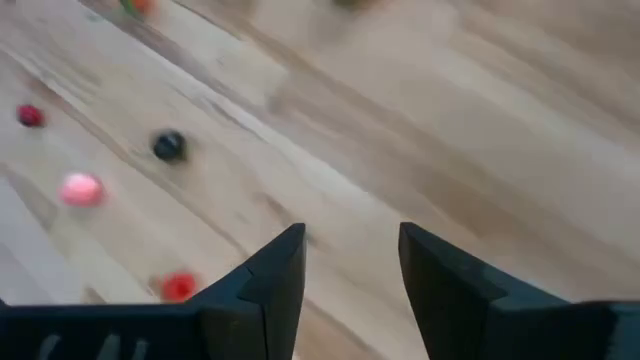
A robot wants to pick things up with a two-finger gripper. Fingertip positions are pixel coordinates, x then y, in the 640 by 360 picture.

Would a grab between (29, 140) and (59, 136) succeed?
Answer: No

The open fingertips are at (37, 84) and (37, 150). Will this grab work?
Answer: Yes

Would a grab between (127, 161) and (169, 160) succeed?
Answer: No

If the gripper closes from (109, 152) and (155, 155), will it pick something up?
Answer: No

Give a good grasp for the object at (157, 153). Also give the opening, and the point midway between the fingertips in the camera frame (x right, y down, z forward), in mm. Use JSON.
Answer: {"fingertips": [[175, 173], [181, 119]], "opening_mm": 45, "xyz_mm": [-123, -28, 266]}

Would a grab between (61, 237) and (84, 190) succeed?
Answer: No

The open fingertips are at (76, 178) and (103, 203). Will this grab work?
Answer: Yes

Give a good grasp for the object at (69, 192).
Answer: [[89, 164], [90, 215]]

